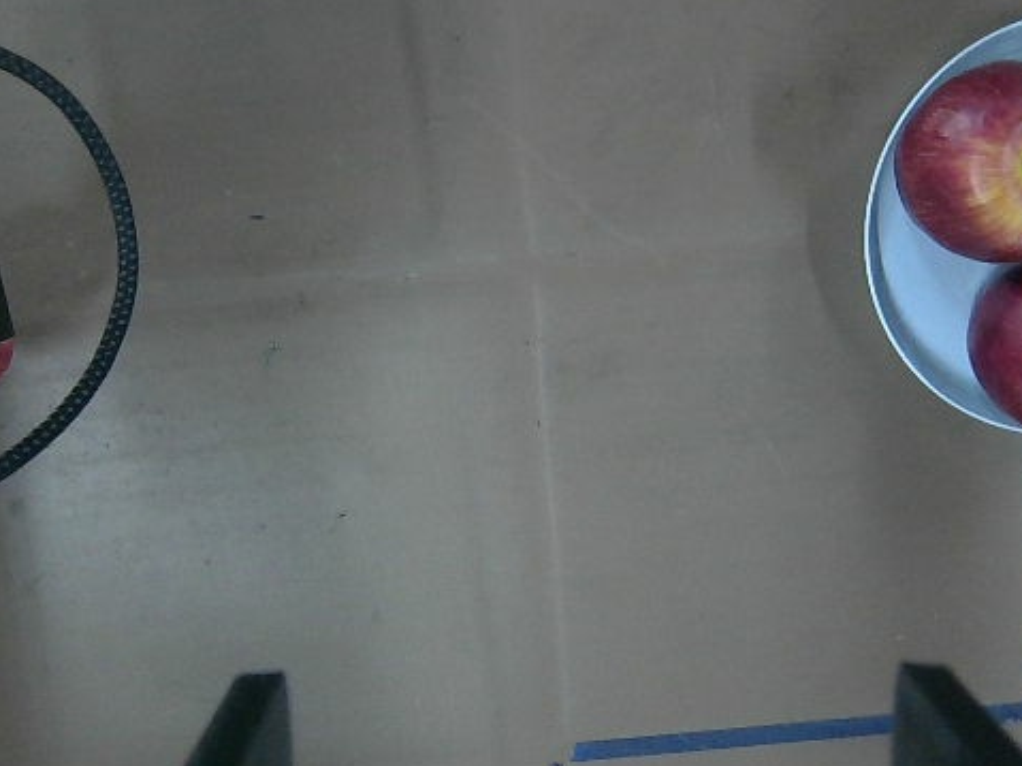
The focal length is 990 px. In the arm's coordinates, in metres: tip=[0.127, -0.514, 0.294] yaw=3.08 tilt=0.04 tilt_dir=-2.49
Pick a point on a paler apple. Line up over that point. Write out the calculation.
Paler apple: pixel (1008, 154)
Going straight down, the gripper lands at: (527, 413)
Error right in the picture ≈ 0.178 m
Error up in the picture ≈ 0.105 m
Picture right, in the arm's axes = (cos(yaw), sin(yaw)) = (cos(3.08), sin(3.08)) = (-0.998, 0.062)
Picture up, in the arm's axes = (-sin(yaw), cos(yaw)) = (-0.062, -0.998)
Move = error right · picture right + error up · picture up = 0.178 · (-0.998, 0.062) + 0.105 · (-0.062, -0.998) = (-0.184, -0.094) m
New position = tip + move = (0.127, -0.514) + (-0.184, -0.094) = (-0.057, -0.608) m
Distance to move = √((-0.184)² + (-0.094)²) = 0.207 m
Already lined up (within 0.02 m)? 0.207 ≥ 0.02, so no
